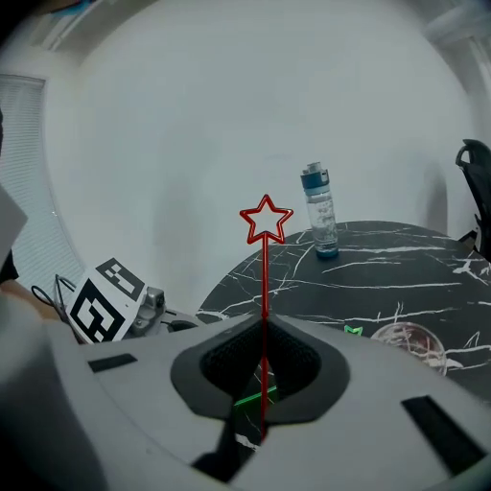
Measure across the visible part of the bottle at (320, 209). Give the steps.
Actual size ≈ 6.5 cm
Edges: (308, 212), (333, 207)
Size in the image = √((333 − 308)² + (212 − 207)²) = 25 px
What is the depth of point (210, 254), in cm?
69.4
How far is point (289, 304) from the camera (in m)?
0.302
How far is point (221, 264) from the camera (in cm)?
71.1
